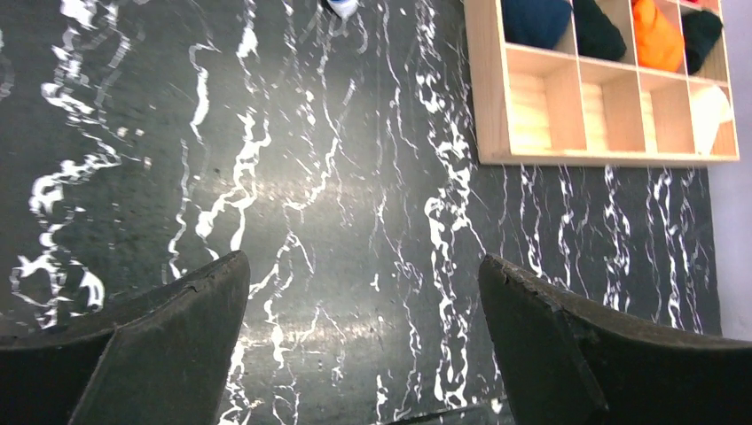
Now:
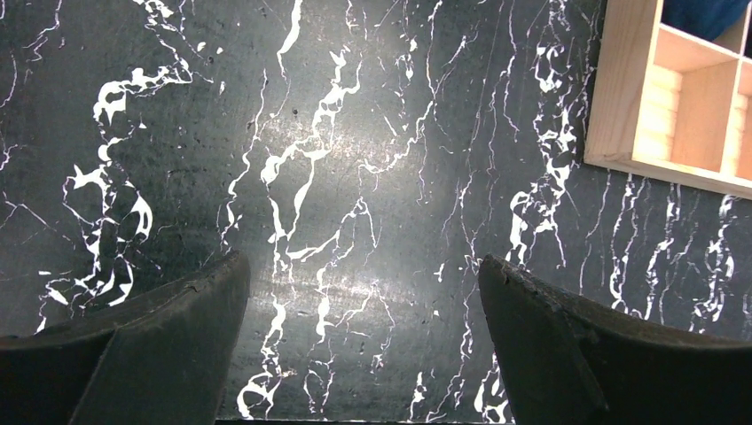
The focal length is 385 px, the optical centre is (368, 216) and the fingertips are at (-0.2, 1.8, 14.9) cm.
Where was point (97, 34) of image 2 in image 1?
[23, 139]
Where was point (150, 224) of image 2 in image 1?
[102, 294]
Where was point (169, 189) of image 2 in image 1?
[115, 260]
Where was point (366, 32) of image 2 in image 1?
[267, 93]
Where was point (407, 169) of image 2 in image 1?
[327, 200]
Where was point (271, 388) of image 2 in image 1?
[243, 420]
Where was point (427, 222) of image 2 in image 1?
[355, 241]
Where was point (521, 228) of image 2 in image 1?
[439, 230]
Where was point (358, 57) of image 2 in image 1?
[264, 115]
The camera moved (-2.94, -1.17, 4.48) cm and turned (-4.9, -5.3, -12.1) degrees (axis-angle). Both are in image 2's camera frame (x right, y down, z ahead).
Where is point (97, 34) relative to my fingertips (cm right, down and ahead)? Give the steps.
In image 1: (23, 139)
Lens distortion: small
Corrected for the turn = (23, 139) rotated by (4.9, 5.3, 12.1) degrees = (99, 47)
Shift in y = 47 - 34 = 13 px
Pixels from centre = 47 - 216 = -169 px
Depth = (focal length · move down - pixels from centre · move ahead) / shift = (385 · (-1.17) - (-169) · 4.48) / 13 = (-450.45 - (-757.12)) / 13 = 306.67 / 13 = 23.6 cm
Right of the camera ≈ -17.0 cm
Down from the camera ≈ -11.3 cm
Offset = (right, down, depth) - fingertips = (-17.0, -11.3, 23.6) - (-0.2, 1.8, 14.9) = (-16.8, -13.1, 8.7) cm
Between the fingers? no
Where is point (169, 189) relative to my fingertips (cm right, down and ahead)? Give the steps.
In image 1: (115, 260)
Lens distortion: small
Corrected for the turn = (115, 260) rotated by (4.9, 5.3, 12.1) degrees = (163, 178)
Shift in y = 178 - 189 = -11 px
Pixels from centre = 178 - 216 = -38 px
Depth = (focal length · move down - pixels from centre · move ahead) / shift = (385 · (-1.17) - (-38) · 4.48) / (-11) = (-450.45 - (-170.24)) / (-11) = -280.21 / (-11) = 25.5 cm
Right of the camera = (x - centre x) · depth / focal length = (169 - 368) · 25.5 / 385 = -13.2 cm
Down from the camera = (y - centre y) · depth / focal length = (189 - 216) · 25.5 / 385 = -1.8 cm
Offset = (right, down, depth) - fingertips = (-13.2, -1.8, 25.5) - (-0.2, 1.8, 14.9) = (-13.0, -3.6, 10.6) cm
Between the fingers? no
